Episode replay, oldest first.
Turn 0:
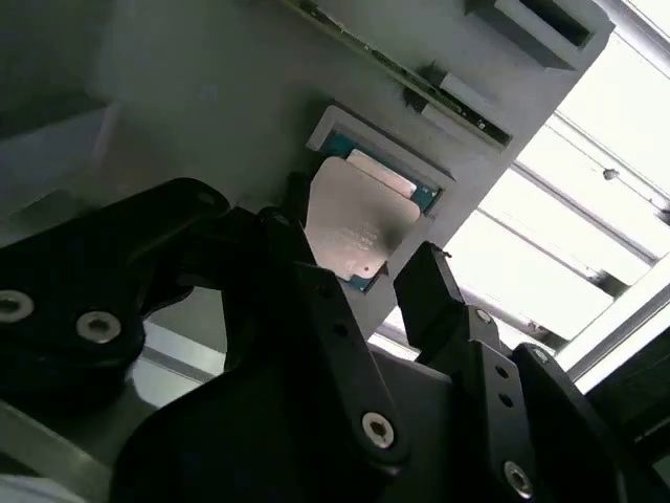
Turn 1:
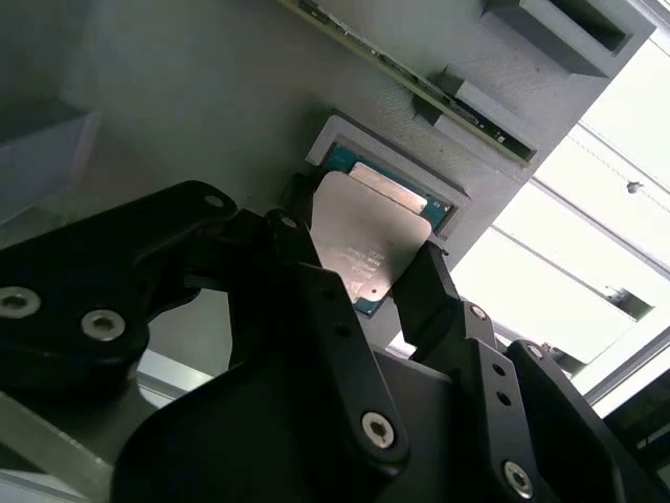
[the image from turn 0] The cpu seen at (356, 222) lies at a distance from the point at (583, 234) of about 4 inches.
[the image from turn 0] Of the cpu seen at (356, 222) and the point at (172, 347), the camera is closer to the cpu seen at (356, 222).
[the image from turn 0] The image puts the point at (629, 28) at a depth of 6 inches.
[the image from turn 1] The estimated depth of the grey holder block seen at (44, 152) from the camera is 5 inches.
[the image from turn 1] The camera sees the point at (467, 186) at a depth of 6 inches.
